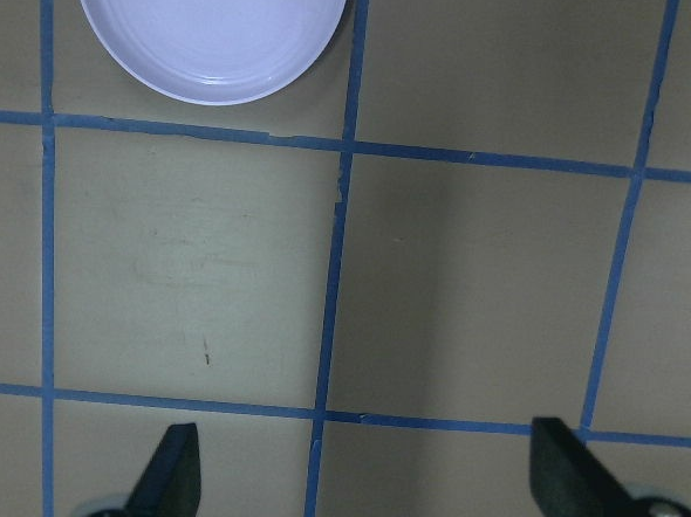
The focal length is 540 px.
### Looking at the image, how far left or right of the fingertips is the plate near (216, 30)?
left: 9.5 centimeters

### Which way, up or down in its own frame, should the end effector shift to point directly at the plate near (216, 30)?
up

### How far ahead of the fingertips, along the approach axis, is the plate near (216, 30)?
approximately 28.3 centimeters

